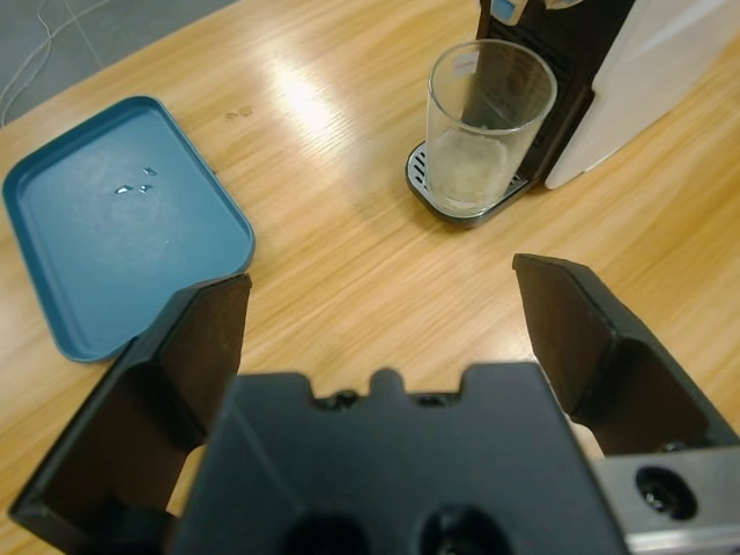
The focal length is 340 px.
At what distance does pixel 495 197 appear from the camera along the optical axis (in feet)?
0.839

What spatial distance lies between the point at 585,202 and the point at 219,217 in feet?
1.030

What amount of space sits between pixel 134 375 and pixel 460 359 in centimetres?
21.5

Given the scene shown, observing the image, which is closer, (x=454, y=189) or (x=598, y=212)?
(x=454, y=189)

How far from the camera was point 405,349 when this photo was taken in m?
0.256

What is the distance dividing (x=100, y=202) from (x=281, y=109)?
0.189 metres

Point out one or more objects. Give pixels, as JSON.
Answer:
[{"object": "clear glass", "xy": [486, 126]}]

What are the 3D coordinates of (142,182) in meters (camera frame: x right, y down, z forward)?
(-0.216, -0.108, 0.313)

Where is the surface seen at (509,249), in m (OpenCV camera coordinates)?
(0.107, -0.041, 0.280)

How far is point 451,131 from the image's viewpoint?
0.665 feet

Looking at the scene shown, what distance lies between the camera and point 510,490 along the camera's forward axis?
42 millimetres

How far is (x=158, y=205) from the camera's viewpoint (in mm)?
304

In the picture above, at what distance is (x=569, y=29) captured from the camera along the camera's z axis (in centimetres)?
17.6

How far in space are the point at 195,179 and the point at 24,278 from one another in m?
0.167

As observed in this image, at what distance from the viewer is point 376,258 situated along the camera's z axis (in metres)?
0.282

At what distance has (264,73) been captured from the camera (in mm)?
359

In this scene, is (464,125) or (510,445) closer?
(510,445)

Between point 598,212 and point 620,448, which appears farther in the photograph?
point 598,212
